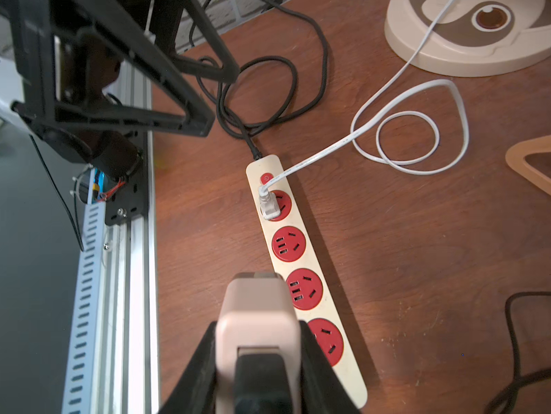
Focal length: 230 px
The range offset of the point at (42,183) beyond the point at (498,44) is 0.120 meters.
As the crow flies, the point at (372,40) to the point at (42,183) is 0.621 meters.
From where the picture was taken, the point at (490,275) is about 0.231 meters away.
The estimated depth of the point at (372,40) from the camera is 0.360 meters.
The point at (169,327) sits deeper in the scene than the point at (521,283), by 0.050 meters.
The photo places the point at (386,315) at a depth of 0.235 meters.
